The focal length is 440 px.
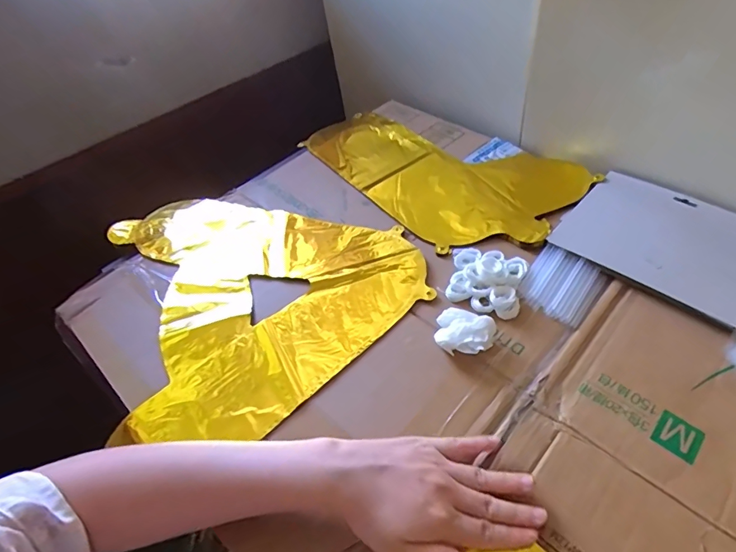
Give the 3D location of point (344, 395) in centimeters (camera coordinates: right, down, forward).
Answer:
(-2.0, 11.0, 40.8)

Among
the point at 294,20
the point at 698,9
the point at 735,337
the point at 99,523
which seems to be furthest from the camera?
the point at 294,20

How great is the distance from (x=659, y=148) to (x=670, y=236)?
0.197 meters

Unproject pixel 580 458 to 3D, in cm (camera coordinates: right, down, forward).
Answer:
(17.2, 14.8, 34.3)

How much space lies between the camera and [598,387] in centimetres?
37.6

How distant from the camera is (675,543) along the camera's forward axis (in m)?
0.295

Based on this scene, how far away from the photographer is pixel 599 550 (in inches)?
11.91

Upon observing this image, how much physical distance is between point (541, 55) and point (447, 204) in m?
0.229

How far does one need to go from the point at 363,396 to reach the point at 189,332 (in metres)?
0.205

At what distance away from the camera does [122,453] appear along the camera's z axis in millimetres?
332

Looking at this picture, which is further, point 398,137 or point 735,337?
point 398,137

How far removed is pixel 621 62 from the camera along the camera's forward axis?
53.3cm

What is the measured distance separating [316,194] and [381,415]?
335 mm

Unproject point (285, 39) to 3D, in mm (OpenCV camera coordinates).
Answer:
(-223, -650, 1236)

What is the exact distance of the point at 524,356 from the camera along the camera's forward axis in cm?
40.9

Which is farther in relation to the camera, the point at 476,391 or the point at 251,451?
the point at 476,391

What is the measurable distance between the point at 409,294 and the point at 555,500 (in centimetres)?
22.9

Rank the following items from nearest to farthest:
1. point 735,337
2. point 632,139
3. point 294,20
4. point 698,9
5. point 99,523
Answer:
point 99,523, point 735,337, point 698,9, point 632,139, point 294,20

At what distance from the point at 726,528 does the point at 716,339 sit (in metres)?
0.171

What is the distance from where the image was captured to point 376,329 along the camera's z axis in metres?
0.452

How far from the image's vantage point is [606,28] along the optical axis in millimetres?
510

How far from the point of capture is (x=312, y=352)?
0.443 m

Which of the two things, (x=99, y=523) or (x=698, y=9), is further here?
(x=698, y=9)
